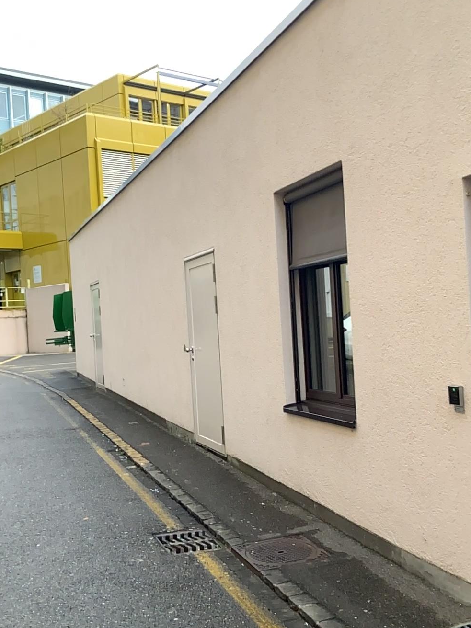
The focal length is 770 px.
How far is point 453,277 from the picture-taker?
3.90 meters

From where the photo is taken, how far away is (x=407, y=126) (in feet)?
13.9

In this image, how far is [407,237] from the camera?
4.31 metres

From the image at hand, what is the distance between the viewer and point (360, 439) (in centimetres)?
500

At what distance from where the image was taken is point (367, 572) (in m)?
4.60

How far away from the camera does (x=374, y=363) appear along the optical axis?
4744mm

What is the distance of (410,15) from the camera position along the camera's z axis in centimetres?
415

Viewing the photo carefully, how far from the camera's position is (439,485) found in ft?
13.6
